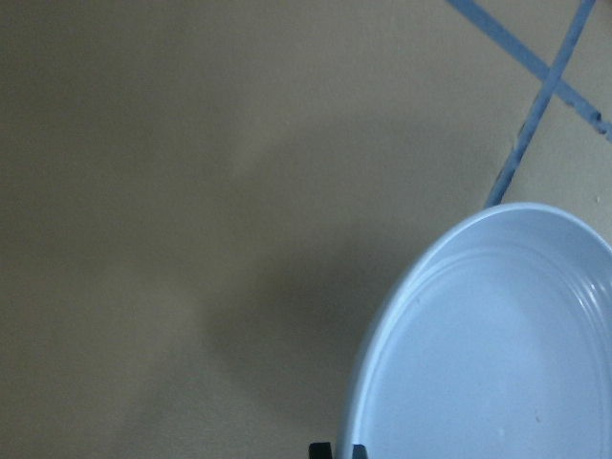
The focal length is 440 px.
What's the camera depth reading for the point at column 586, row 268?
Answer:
21.7 cm.
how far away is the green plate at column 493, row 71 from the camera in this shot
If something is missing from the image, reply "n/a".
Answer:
n/a
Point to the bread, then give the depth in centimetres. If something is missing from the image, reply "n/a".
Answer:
n/a
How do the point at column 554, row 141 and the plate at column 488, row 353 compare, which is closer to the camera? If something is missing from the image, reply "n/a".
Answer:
The plate at column 488, row 353.
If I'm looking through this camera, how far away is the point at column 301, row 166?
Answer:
20.7 cm.
